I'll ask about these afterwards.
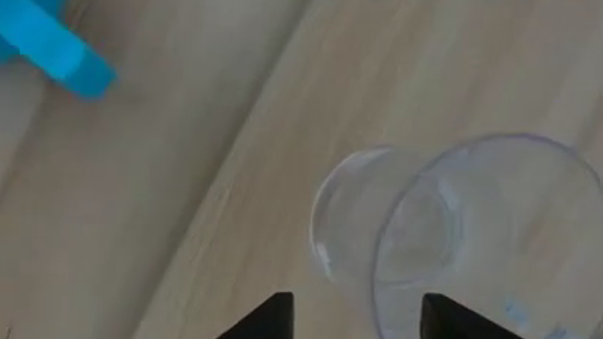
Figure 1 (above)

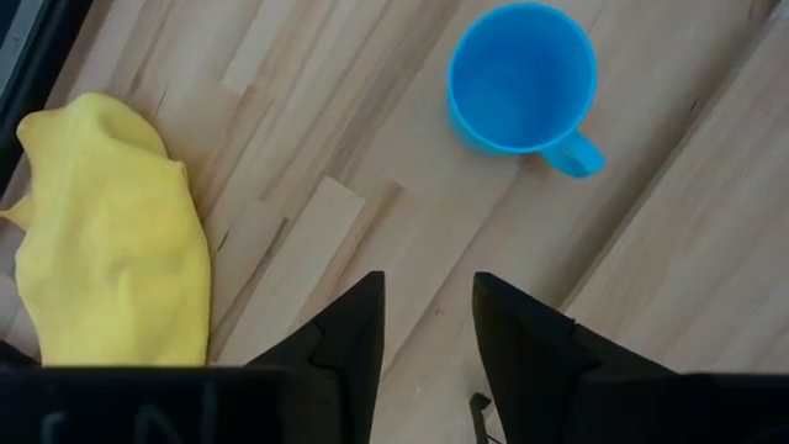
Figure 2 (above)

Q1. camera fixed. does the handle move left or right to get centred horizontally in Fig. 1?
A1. right

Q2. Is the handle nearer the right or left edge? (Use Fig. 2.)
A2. right

